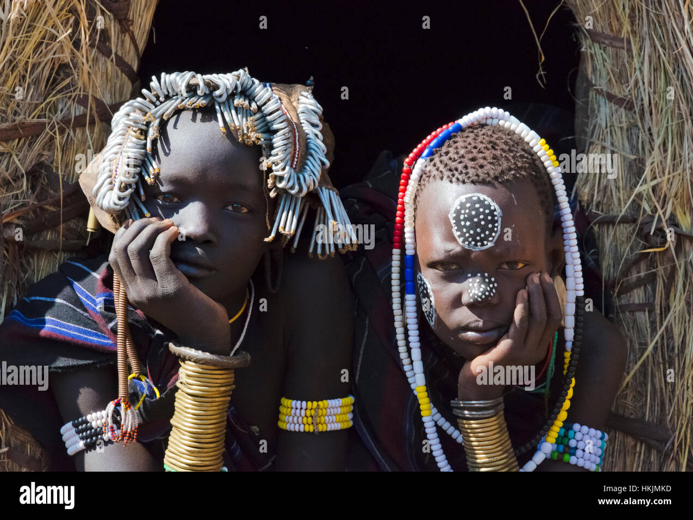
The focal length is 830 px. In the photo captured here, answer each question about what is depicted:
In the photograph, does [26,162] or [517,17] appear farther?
[517,17]

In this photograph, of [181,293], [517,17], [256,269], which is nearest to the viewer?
[181,293]

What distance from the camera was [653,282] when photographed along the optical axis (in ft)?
8.01

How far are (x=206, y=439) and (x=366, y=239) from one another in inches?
30.4

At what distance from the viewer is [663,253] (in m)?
2.41

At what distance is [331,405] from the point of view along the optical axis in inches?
89.7

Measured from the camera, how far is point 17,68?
2.32m

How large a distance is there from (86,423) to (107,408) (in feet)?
0.23

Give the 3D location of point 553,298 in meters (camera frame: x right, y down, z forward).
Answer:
(0.51, 0.09, 2.05)

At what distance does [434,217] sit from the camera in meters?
2.11

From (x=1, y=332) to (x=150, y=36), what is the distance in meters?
1.31

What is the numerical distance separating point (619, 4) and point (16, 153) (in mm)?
1773

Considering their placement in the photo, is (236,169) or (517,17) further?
(517,17)

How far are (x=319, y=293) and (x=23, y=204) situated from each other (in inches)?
34.6

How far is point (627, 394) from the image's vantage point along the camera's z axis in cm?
245

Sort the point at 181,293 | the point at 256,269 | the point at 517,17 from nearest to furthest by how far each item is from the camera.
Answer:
the point at 181,293, the point at 256,269, the point at 517,17

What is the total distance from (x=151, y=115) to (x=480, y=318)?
0.96m

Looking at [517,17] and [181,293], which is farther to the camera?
[517,17]

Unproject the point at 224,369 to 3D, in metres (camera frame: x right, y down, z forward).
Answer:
(-0.30, 0.27, 2.04)

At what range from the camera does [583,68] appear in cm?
255

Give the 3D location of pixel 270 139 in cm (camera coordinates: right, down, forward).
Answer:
(-19, -31, 211)

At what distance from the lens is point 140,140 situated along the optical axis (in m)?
2.09

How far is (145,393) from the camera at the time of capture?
7.12 feet
